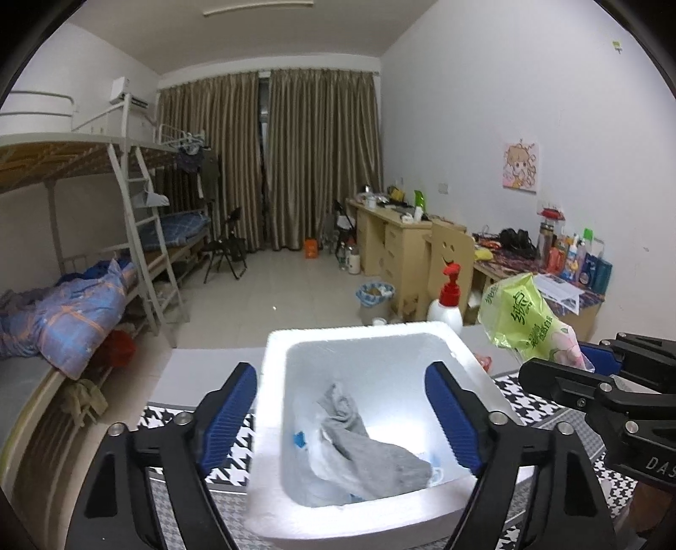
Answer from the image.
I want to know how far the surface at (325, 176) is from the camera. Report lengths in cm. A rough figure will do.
It's 344 centimetres away.
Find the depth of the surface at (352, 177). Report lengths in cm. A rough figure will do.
About 351 centimetres.
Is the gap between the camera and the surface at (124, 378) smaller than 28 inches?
no
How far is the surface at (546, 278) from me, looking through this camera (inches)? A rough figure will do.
About 34 inches.
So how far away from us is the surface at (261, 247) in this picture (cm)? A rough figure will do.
Depth: 377 centimetres.
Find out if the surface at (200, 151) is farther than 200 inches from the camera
no
